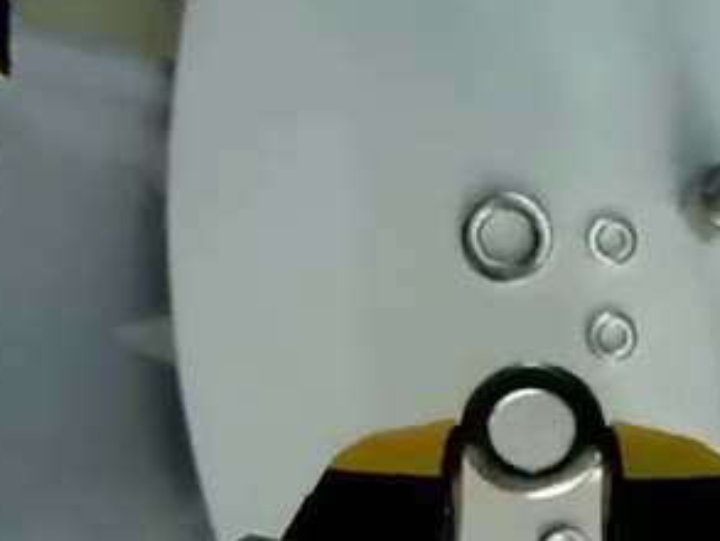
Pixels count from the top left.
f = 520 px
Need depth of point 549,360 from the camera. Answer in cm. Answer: 19.1 cm.
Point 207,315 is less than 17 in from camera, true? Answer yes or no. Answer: Yes.
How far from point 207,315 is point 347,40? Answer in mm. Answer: 147 mm.
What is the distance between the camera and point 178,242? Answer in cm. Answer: 25.7 cm.
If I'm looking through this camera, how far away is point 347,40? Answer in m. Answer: 0.235 m.
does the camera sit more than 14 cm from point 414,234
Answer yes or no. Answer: Yes.
